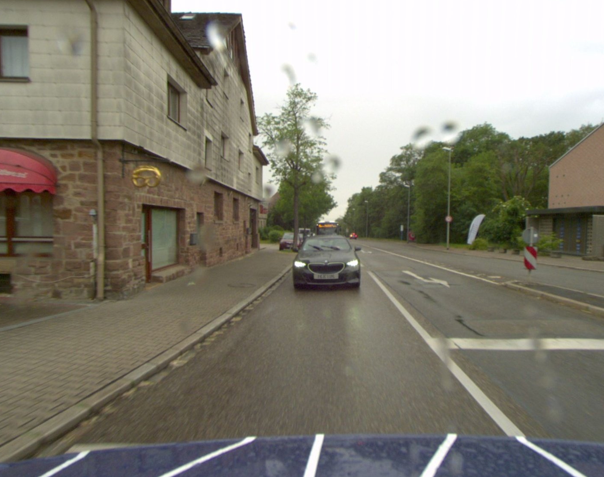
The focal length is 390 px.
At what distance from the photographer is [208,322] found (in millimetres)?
7235

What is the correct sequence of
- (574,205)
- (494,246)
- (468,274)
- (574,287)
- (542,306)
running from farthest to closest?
(574,205), (494,246), (468,274), (574,287), (542,306)

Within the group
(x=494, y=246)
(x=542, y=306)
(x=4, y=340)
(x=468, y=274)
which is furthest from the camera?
(x=494, y=246)

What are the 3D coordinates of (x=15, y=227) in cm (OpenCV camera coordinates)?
(-599, -22, 854)

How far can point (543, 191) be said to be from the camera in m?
55.8

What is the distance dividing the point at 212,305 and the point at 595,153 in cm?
4041

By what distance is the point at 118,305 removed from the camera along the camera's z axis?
8.10 m

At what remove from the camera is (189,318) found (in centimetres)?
747

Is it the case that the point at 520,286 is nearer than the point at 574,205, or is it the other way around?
the point at 520,286

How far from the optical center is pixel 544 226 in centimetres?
3677

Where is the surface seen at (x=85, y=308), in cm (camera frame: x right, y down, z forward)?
(-425, 138, 795)

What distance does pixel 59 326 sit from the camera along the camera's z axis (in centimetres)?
661

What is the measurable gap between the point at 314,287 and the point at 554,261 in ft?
64.3

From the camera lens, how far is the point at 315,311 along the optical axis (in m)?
8.29

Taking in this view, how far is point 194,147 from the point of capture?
494 inches

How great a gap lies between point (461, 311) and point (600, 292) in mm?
5678

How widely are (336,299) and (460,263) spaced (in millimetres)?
12887

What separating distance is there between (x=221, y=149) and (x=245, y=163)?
423cm

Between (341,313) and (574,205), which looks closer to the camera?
(341,313)

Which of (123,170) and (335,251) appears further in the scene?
(335,251)

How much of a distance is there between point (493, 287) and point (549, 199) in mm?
47203

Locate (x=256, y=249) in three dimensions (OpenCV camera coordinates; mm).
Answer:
(-3204, 750, 28380)

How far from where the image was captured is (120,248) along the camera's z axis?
838 centimetres
